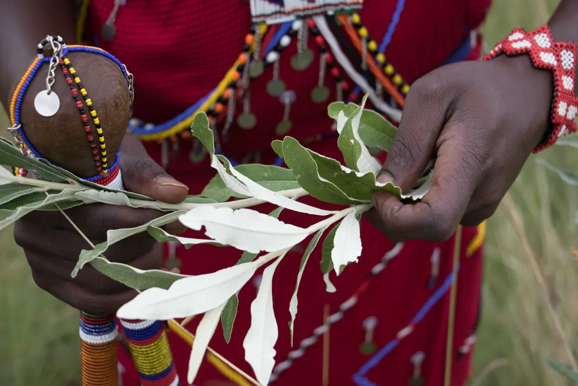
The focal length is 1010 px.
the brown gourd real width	0.07 m
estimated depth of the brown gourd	0.56 m
